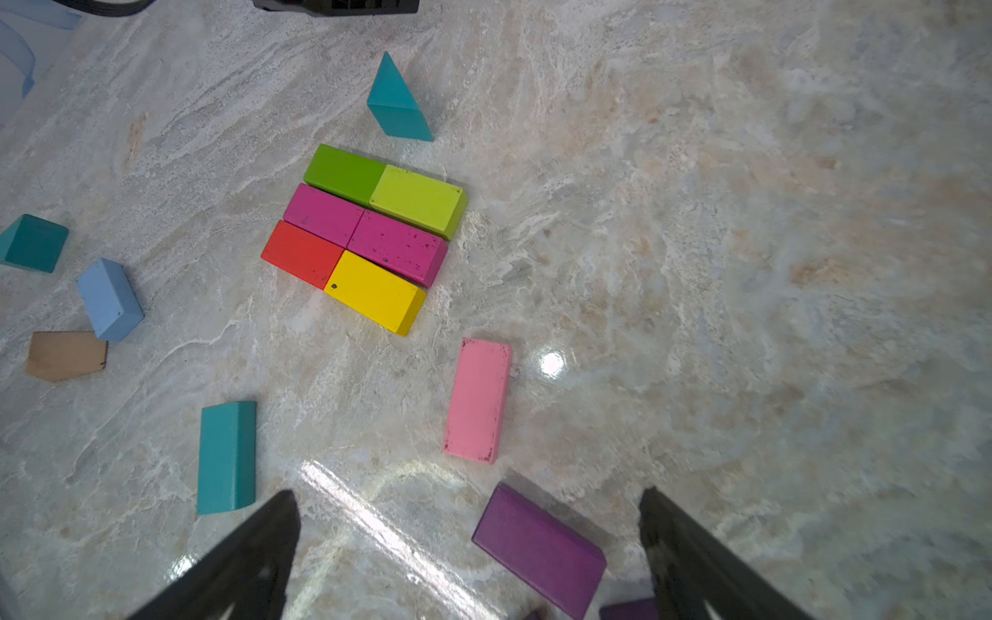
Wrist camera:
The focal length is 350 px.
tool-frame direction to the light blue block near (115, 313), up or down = down
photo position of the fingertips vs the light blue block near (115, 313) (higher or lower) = lower
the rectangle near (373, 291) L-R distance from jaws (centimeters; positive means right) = -7
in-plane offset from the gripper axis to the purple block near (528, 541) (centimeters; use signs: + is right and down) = (3, 8)
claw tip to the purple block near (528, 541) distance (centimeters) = 10
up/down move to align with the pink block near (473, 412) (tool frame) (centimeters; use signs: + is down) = 4
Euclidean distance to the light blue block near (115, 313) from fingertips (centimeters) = 32
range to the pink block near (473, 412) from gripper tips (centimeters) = 9
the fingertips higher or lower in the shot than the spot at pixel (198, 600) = higher
